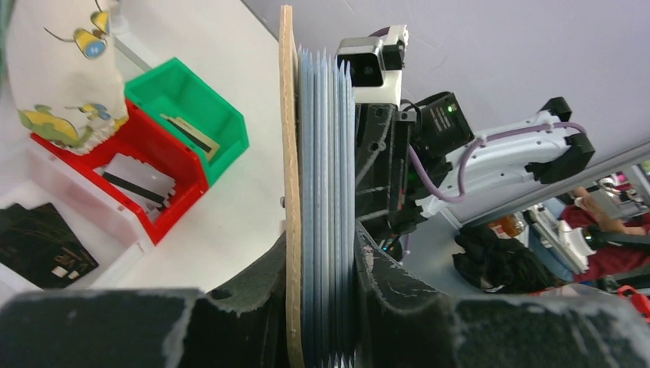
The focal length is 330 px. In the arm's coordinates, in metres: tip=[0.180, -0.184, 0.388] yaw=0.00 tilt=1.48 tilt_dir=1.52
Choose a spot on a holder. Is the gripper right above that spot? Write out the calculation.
Holder: at (286, 115)
Going straight down, the gripper lands at: (158, 339)
Error right in the image ≈ -0.047 m (as if seen from straight overhead; perspective puts the point's pixel right of the landing spot)
Error up in the image ≈ -0.001 m
Image right, in the arm's axes = (cos(yaw), sin(yaw)) = (cos(0.00), sin(0.00)) = (1.000, 0.000)
Image up, in the arm's axes = (-sin(yaw), cos(yaw)) = (0.000, 1.000)
Move = error right * image right + error up * image up = -0.047 * (1.000, 0.000) + (-0.001) * (0.000, 1.000) = (-0.047, -0.001) m
Goal = tip + move = (0.180, -0.184) + (-0.047, -0.001) = (0.133, -0.185) m
Length of the move = sqrt((-0.047)^2 + (-0.001)^2) = 0.047 m
Lined up (within 0.02 m)? 0.047 >= 0.02, so no
